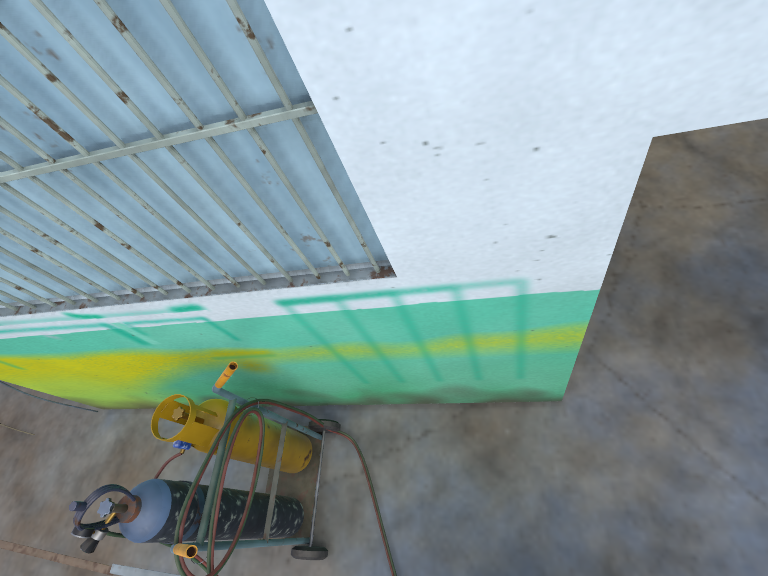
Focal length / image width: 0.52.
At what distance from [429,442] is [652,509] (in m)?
1.253

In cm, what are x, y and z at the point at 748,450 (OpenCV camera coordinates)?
(196.7, 87.7, 220.7)

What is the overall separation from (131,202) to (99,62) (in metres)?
0.466

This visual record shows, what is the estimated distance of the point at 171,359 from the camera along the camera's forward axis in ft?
7.390

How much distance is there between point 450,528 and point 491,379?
3.085 feet

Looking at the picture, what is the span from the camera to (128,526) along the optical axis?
1.529 m

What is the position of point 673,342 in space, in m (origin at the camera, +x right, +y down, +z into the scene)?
(1.819, 0.342, 2.569)

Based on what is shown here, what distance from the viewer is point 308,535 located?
2.529m

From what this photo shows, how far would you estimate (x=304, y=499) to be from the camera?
264.1 cm

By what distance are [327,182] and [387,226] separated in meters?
0.208

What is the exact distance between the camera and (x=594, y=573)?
2.132 meters

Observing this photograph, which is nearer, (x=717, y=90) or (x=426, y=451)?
(x=717, y=90)

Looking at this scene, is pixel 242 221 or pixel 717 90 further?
pixel 242 221

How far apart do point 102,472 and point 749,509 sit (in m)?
4.267

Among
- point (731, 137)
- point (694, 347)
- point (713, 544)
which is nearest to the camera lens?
point (713, 544)

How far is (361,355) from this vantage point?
2.043 meters

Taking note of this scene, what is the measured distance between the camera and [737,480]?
2158 mm

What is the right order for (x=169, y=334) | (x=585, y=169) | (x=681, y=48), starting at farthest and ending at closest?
(x=169, y=334) > (x=585, y=169) > (x=681, y=48)

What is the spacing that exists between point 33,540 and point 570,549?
3.817 m

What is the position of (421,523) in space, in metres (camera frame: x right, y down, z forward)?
(0.226, 1.417, 2.460)

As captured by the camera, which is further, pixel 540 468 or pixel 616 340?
pixel 616 340

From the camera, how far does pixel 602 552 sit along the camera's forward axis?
7.102 ft

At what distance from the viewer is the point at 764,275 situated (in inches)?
103.00
